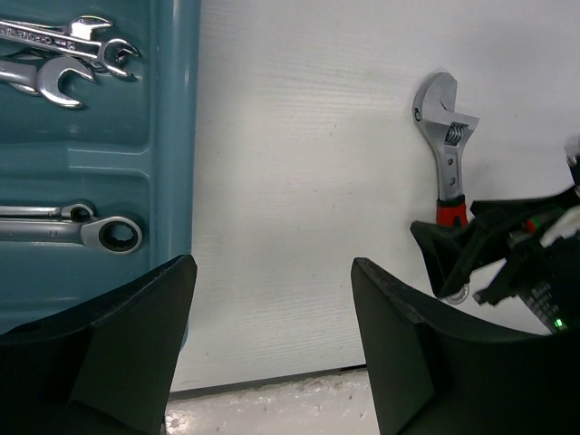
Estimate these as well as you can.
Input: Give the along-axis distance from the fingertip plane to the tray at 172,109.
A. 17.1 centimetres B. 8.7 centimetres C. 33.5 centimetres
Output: B.
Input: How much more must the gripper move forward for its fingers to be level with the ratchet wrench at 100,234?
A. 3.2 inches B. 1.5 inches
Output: A.
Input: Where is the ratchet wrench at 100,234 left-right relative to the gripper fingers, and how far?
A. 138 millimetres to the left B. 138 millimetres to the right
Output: A.
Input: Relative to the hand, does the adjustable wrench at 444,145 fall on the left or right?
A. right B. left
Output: A.
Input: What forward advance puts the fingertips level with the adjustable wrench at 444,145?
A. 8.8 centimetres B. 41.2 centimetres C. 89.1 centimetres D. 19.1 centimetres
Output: D.
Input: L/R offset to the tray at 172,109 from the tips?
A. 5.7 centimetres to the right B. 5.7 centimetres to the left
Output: B.
